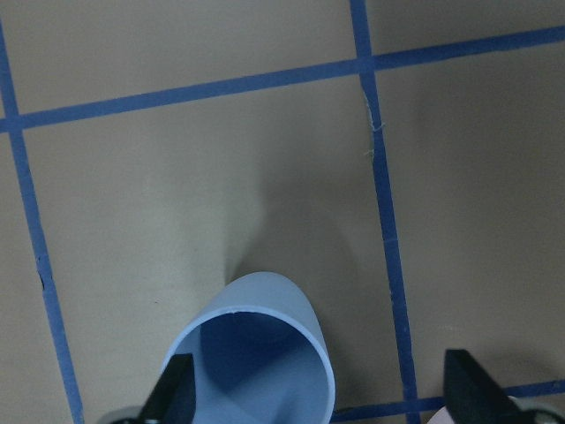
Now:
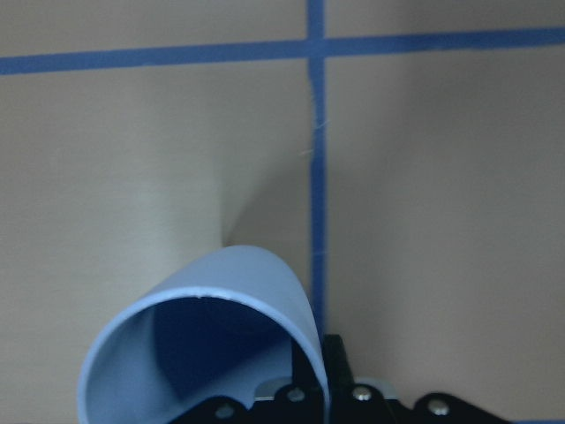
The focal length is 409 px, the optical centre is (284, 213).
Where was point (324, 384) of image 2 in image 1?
on the gripper
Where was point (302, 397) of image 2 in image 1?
on the gripper
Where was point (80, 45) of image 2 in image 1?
out of view
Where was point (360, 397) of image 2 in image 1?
on the gripper
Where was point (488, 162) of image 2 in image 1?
out of view
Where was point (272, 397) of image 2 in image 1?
on the gripper
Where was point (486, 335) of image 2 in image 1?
out of view
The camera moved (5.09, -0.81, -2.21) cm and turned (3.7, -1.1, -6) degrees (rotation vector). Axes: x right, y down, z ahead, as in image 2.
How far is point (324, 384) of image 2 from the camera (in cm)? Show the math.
In image 1: it moves with the camera, so can't triangulate
Depth ≈ 11.7 cm
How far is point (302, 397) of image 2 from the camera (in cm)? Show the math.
In image 1: it moves with the camera, so can't triangulate
Depth ≈ 11.2 cm
